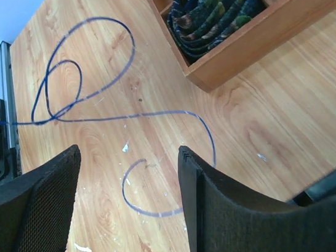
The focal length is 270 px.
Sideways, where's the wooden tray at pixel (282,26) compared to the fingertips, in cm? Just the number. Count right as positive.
12.6
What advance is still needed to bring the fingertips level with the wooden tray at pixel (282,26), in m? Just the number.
0.121
